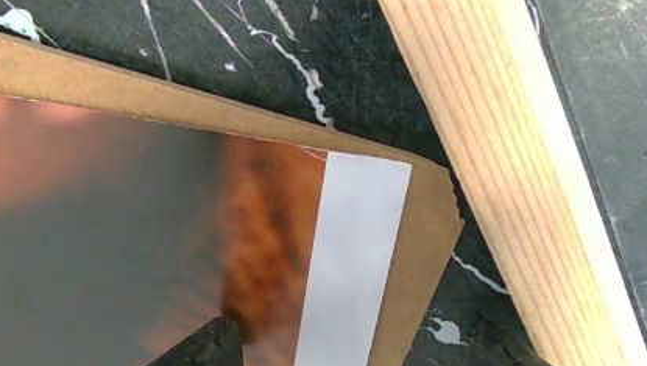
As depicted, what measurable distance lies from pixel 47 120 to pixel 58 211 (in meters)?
0.020

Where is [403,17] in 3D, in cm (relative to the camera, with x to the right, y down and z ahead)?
(1.3, -2.7, 11.2)

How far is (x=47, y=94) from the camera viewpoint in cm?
13.0

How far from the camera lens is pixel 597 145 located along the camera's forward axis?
0.124 meters

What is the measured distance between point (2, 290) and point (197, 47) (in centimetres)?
7.4

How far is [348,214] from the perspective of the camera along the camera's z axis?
0.134m

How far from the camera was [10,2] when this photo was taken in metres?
0.125

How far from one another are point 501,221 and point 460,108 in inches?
0.92

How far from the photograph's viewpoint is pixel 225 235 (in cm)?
14.0

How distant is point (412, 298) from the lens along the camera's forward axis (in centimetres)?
14.2

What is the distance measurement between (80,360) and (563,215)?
114 millimetres

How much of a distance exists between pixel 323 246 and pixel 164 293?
0.038 m

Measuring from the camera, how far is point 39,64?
127 millimetres

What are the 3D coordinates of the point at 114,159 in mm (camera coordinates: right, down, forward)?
(-40, -4, 134)

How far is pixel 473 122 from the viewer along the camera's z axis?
0.117m

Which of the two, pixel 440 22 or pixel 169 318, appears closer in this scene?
pixel 440 22

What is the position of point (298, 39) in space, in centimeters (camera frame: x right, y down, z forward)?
(-0.4, -2.5, 12.2)

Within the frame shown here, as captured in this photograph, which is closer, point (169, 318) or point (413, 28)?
point (413, 28)

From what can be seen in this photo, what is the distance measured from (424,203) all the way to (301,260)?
1.12 inches

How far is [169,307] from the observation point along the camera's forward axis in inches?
5.89

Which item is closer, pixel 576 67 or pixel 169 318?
pixel 576 67
